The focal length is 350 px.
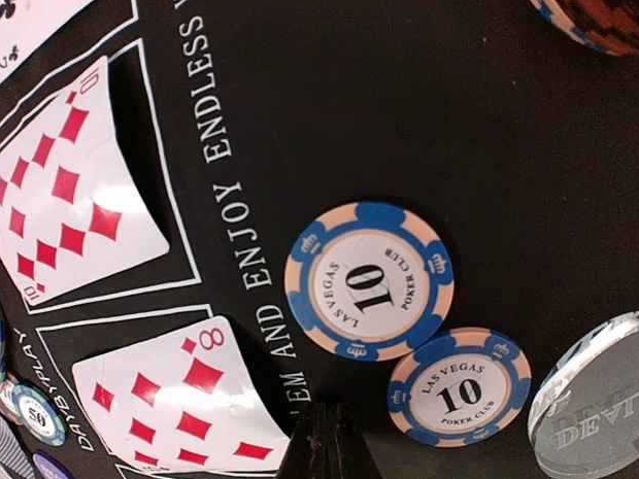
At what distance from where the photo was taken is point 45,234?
0.299ft

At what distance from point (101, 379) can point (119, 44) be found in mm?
112

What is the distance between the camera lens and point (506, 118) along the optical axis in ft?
0.215

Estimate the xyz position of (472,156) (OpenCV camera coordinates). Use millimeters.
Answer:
(33, -18, 69)

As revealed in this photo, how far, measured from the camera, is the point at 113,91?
8.2 centimetres

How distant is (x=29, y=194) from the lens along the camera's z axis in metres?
0.088

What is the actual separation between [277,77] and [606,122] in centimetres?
7.8

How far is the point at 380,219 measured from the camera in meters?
0.076

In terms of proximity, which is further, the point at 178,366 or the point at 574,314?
the point at 178,366

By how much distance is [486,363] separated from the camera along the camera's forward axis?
0.078m

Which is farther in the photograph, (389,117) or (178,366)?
(178,366)

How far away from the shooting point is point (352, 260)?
0.260 ft

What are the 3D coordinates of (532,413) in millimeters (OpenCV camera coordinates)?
(60, 50, 79)

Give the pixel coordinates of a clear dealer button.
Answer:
(600, 398)

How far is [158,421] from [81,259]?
59 mm

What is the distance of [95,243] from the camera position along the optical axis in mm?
90
